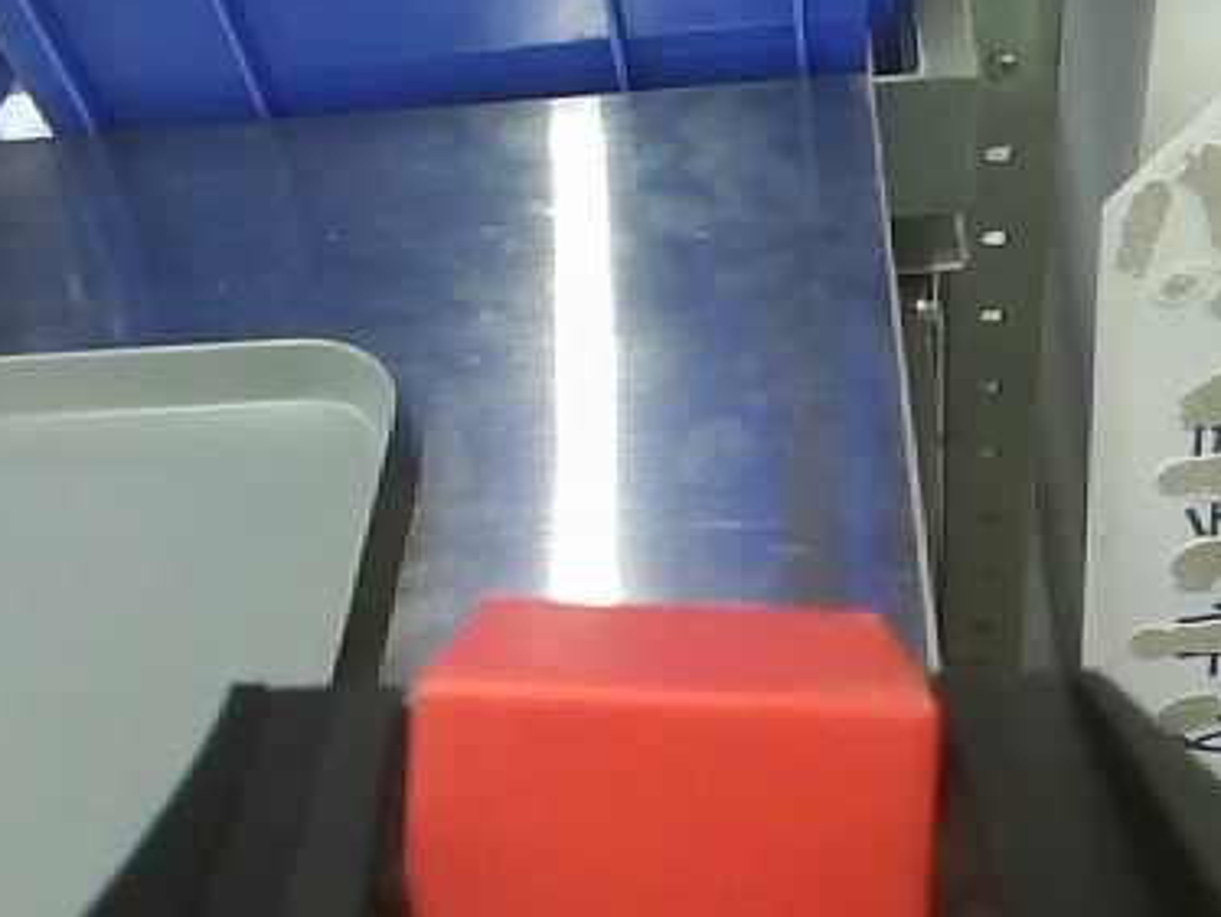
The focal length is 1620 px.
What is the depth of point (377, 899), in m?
0.095
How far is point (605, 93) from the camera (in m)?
0.586
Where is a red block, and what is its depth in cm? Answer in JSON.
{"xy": [667, 853], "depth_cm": 10.0}
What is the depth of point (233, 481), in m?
0.443
